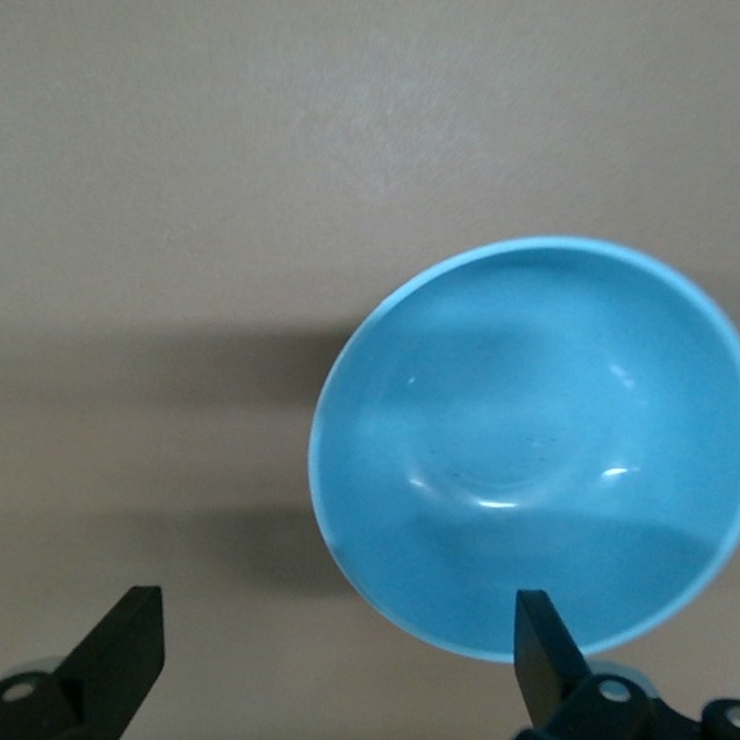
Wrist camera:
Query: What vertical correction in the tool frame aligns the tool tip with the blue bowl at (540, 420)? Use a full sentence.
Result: In the wrist camera image, the vertical offset of the blue bowl from the gripper's pointing line is 4.2 cm up.
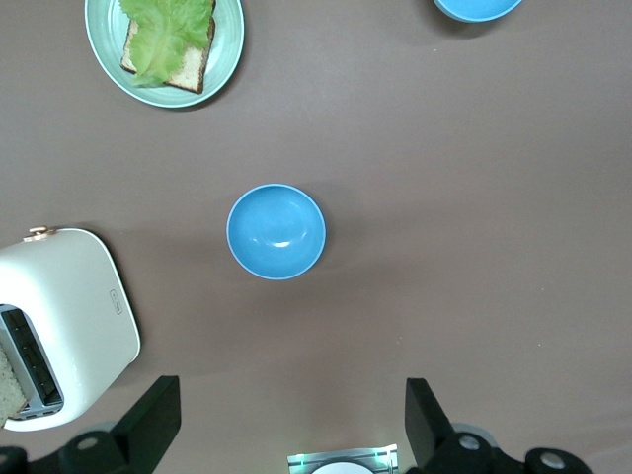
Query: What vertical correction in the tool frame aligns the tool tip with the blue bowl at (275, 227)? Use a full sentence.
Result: In the wrist camera image, the vertical offset of the blue bowl at (275, 227) from the gripper's pointing line is 4.7 cm up.
